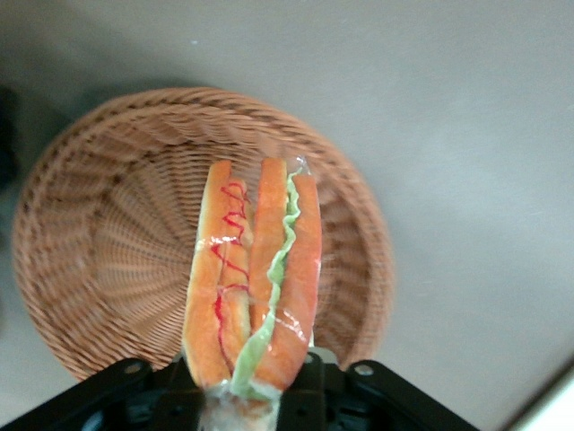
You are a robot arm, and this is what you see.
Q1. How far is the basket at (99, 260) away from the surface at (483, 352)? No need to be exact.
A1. 379mm.

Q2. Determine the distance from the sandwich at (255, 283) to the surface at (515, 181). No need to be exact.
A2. 271mm.

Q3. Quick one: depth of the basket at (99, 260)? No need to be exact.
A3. 312mm.

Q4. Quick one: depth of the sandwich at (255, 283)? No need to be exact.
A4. 122mm.

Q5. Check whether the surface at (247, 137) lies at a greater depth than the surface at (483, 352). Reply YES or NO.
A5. NO.

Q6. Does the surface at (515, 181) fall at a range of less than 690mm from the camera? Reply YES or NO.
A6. YES.

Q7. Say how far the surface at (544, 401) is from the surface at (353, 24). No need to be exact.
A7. 410mm.

